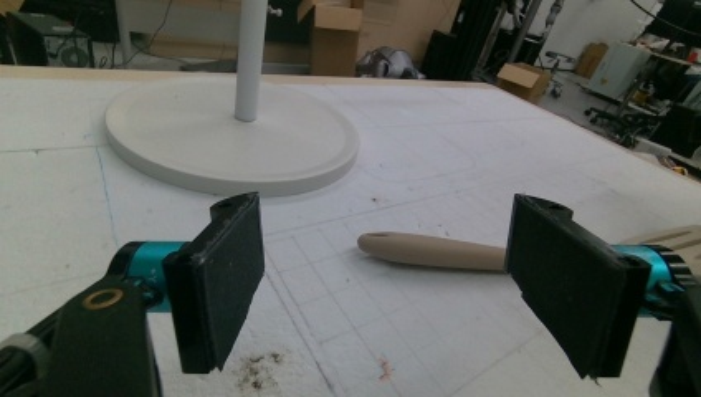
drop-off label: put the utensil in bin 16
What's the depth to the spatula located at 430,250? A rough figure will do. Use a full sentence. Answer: The spatula located at 430,250 sits 221 mm from the camera.
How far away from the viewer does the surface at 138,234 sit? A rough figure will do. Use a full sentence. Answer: The range from the camera to the surface at 138,234 is 199 mm.
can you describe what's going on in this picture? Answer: two black gripper fingers with teal parts reach over a white work surface covered in faint lines and smudges. a tan kitchen utensil lies on the right, partly hidden by a finger, and a round pale base with a pole stands further back. behind the table is a cluttered room with cardboard boxes and equipment.
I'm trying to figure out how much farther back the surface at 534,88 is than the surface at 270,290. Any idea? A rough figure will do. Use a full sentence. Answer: The camera's distance to the surface at 534,88 is greater than its distance to the surface at 270,290 by 2631 mm.
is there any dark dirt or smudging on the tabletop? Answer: yes, there's a dark smudge
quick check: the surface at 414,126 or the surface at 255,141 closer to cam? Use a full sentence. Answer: Out of the surface at 414,126 and the surface at 255,141, closest to the camera is the surface at 255,141.
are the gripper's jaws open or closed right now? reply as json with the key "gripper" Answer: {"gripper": "open"}
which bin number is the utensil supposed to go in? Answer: bin 16
